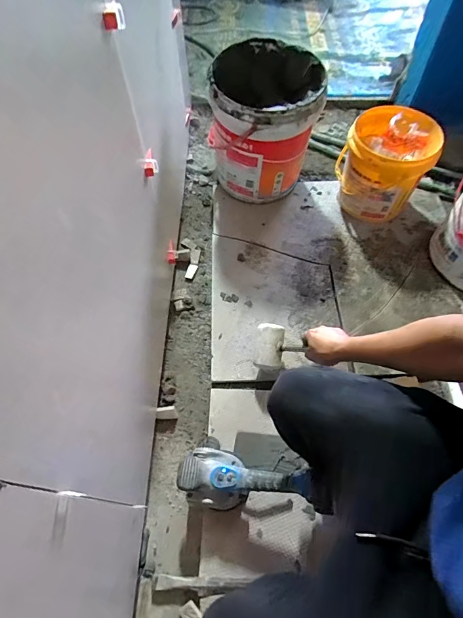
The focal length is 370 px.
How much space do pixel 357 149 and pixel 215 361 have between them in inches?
27.68

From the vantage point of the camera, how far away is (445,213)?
1156 millimetres

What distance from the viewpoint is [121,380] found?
86.5 centimetres

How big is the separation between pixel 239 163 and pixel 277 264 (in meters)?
0.310

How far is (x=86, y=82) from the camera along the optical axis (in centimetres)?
59.4

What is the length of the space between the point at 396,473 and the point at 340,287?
0.597m

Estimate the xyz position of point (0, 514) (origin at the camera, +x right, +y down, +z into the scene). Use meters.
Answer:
(-0.412, 0.367, 0.654)

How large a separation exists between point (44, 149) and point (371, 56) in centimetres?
149.5

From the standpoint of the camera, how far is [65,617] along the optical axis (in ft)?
2.088

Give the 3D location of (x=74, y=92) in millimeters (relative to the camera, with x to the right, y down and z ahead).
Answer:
(-263, -363, 611)

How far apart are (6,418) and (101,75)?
25.85 inches

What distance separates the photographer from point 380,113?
1.044 meters

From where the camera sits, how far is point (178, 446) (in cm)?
82.9

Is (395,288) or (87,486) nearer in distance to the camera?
(87,486)

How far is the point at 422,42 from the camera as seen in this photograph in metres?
1.260

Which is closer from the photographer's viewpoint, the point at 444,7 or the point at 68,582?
the point at 68,582

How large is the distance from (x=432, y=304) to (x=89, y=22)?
0.985 meters

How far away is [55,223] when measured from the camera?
772mm

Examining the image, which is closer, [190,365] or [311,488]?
[311,488]

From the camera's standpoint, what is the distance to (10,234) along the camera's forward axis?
74.8 centimetres

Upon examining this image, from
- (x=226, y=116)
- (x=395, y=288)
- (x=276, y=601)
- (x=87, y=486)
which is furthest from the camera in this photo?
(x=395, y=288)

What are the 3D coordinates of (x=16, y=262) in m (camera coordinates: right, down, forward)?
(-0.453, -0.099, 0.769)

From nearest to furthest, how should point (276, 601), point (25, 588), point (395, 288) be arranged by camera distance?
point (276, 601), point (25, 588), point (395, 288)
